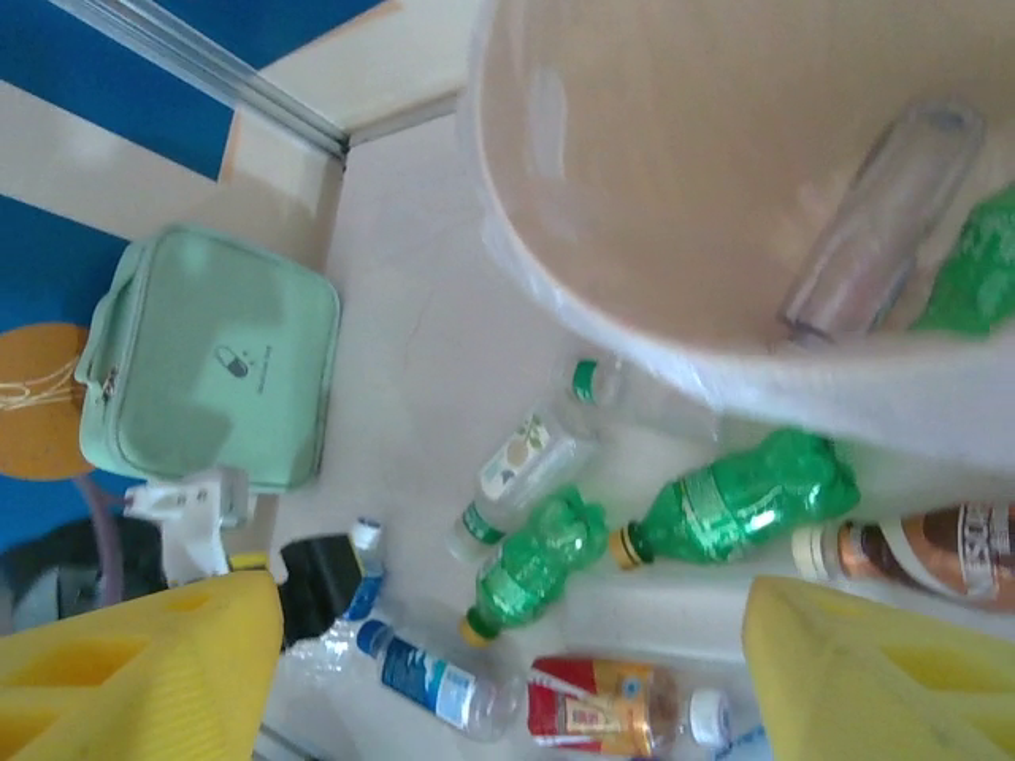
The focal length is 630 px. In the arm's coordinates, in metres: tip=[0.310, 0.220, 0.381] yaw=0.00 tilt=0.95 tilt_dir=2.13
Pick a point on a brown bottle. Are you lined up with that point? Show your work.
Brown bottle: at (953, 554)
Spot straight below the gripper: (864, 579)
Error right in the image ≈ 0.048 m
Error up in the image ≈ 0.013 m
Image right, in the arm's axes = (cos(yaw), sin(yaw)) = (cos(0.00), sin(0.00)) = (1.000, 0.000)
Image up, in the arm's axes = (-sin(yaw), cos(yaw)) = (0.000, 1.000)
Move = error right * image right + error up * image up = 0.048 * (1.000, 0.000) + 0.013 * (0.000, 1.000) = (0.048, 0.013) m
Target = tip + move = (0.310, 0.220) + (0.048, 0.013) = (0.358, 0.233) m
Length of the move = sqrt(0.048^2 + 0.013^2) = 0.050 m
Lined up (within 0.02 m)? 0.050 >= 0.02, so no
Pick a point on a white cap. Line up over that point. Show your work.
White cap: at (709, 704)
Spot straight below the gripper: (864, 579)
Error right in the image ≈ -0.090 m
Error up in the image ≈ -0.074 m
Image right, in the arm's axes = (cos(yaw), sin(yaw)) = (cos(0.00), sin(0.00)) = (1.000, 0.000)
Image up, in the arm's axes = (-sin(yaw), cos(yaw)) = (0.000, 1.000)
Move = error right * image right + error up * image up = -0.090 * (1.000, 0.000) + (-0.074) * (0.000, 1.000) = (-0.090, -0.074) m
Target = tip + move = (0.310, 0.220) + (-0.090, -0.074) = (0.220, 0.146) m
Length of the move = sqrt((-0.090)^2 + (-0.074)^2) = 0.117 m
Lined up before moving (within 0.02 m)? 0.117 >= 0.02, so no
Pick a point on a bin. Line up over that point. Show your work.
Bin: at (668, 149)
Spot straight below the gripper: (864, 579)
Error right in the image ≈ -0.041 m
Error up in the image ≈ 0.222 m
Image right, in the arm's axes = (cos(yaw), sin(yaw)) = (cos(0.00), sin(0.00)) = (1.000, 0.000)
Image up, in the arm's axes = (-sin(yaw), cos(yaw)) = (0.000, 1.000)
Move = error right * image right + error up * image up = -0.041 * (1.000, 0.000) + 0.222 * (0.000, 1.000) = (-0.041, 0.222) m
Target = tip + move = (0.310, 0.220) + (-0.041, 0.222) = (0.269, 0.442) m
Length of the move = sqrt((-0.041)^2 + 0.222^2) = 0.226 m
Lined up before moving (within 0.02 m)? 0.226 >= 0.02, so no
